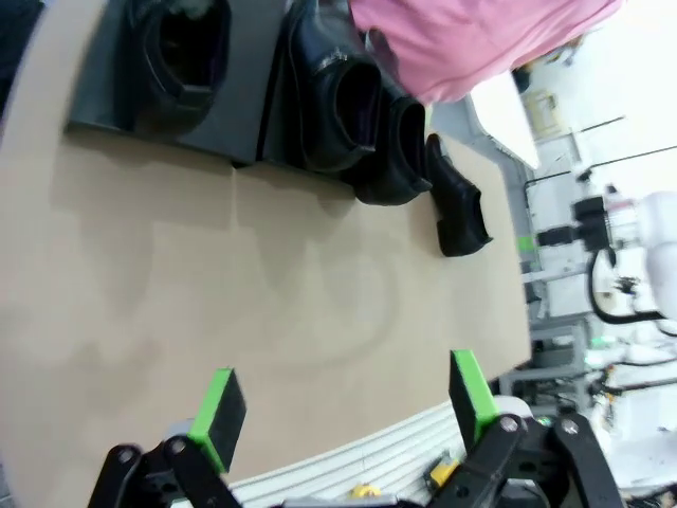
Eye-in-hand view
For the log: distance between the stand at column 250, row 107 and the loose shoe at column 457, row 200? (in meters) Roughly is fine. My estimate is 0.47m.
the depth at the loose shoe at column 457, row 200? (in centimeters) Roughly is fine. The depth is 73cm.
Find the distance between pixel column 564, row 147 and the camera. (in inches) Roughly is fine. Pixel column 564, row 147 sits about 146in away.
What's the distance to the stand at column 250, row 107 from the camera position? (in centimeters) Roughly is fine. The depth is 40cm.
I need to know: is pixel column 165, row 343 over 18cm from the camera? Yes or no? yes
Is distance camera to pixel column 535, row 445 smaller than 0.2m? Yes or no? yes
